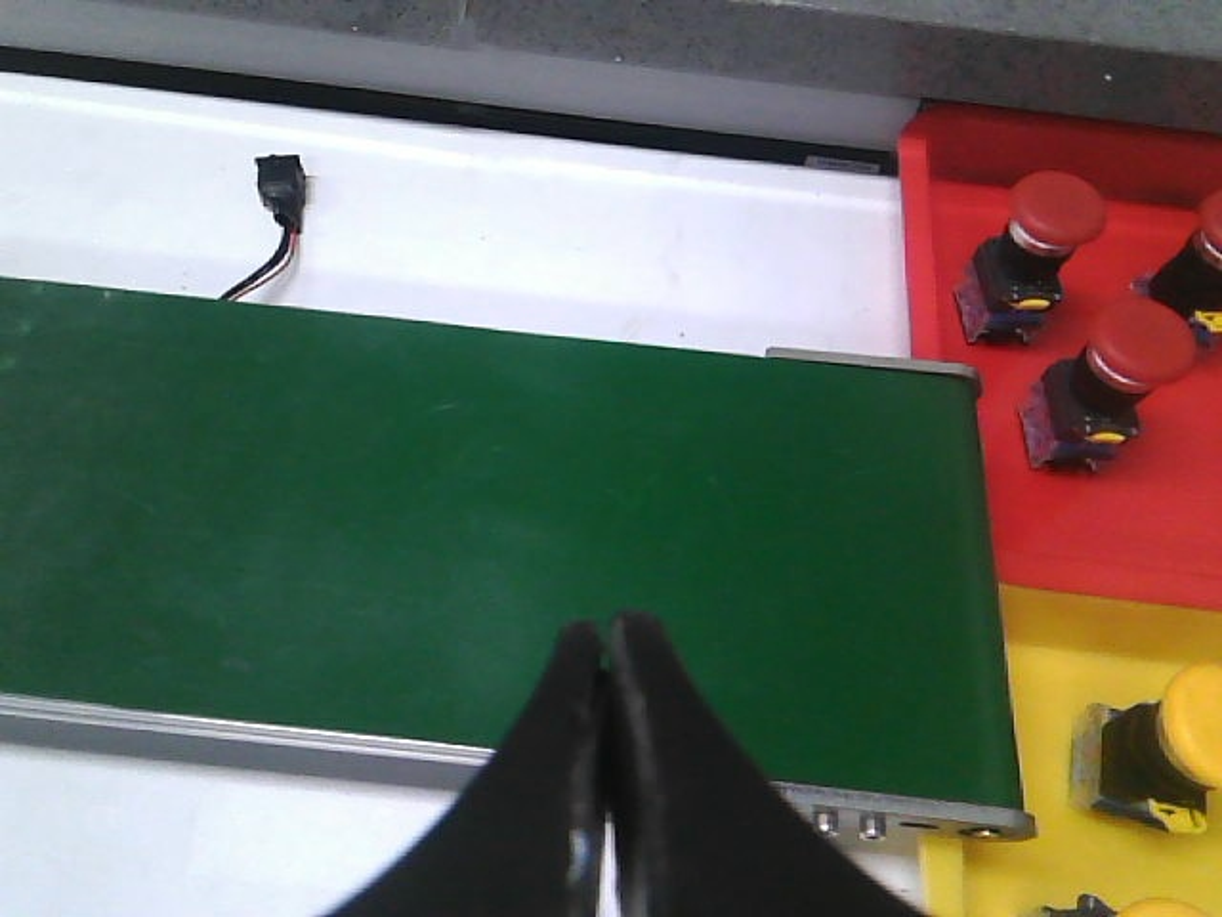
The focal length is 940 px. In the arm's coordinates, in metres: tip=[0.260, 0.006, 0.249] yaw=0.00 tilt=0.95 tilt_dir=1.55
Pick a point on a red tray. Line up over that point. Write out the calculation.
Red tray: pixel (1131, 530)
Spot straight below the gripper: (616, 897)
Offset right in the image ≈ 0.213 m
Offset up in the image ≈ 0.142 m
Image right, in the arm's axes = (cos(yaw), sin(yaw)) = (cos(0.00), sin(0.00)) = (1.000, 0.000)
Image up, in the arm's axes = (-sin(yaw), cos(yaw)) = (0.000, 1.000)
Move = offset right × image right + offset up × image up = 0.213 × (1.000, 0.000) + 0.142 × (0.000, 1.000) = (0.213, 0.142) m
New position = tip + move = (0.260, 0.006) + (0.213, 0.142) = (0.473, 0.148) m
Distance to move = √(0.213² + 0.142²) = 0.256 m
Lined up to begin with (within 0.02 m)? 0.256 ≥ 0.02, so no
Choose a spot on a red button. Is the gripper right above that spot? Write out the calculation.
Red button: pixel (1054, 205)
Spot straight below the gripper: (616, 897)
Offset right in the image ≈ 0.178 m
Offset up in the image ≈ 0.242 m
Image right, in the arm's axes = (cos(yaw), sin(yaw)) = (cos(0.00), sin(0.00)) = (1.000, 0.000)
Image up, in the arm's axes = (-sin(yaw), cos(yaw)) = (0.000, 1.000)
Move = offset right × image right + offset up × image up = 0.178 × (1.000, 0.000) + 0.242 × (0.000, 1.000) = (0.178, 0.242) m
New position = tip + move = (0.260, 0.006) + (0.178, 0.242) = (0.438, 0.248) m
Distance to move = √(0.178² + 0.242²) = 0.300 m
Lined up (within 0.02 m)? 0.300 ≥ 0.02, so no
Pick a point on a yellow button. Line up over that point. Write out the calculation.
Yellow button: pixel (1190, 717)
Spot straight below the gripper: (616, 897)
Offset right in the image ≈ 0.169 m
Offset up in the image ≈ 0.046 m
Image right, in the arm's axes = (cos(yaw), sin(yaw)) = (cos(0.00), sin(0.00)) = (1.000, 0.000)
Image up, in the arm's axes = (-sin(yaw), cos(yaw)) = (0.000, 1.000)
Move = offset right × image right + offset up × image up = 0.169 × (1.000, 0.000) + 0.046 × (0.000, 1.000) = (0.169, 0.046) m
New position = tip + move = (0.260, 0.006) + (0.169, 0.046) = (0.429, 0.052) m
Distance to move = √(0.169² + 0.046²) = 0.175 m
Lined up to begin with (within 0.02 m)? 0.175 ≥ 0.02, so no
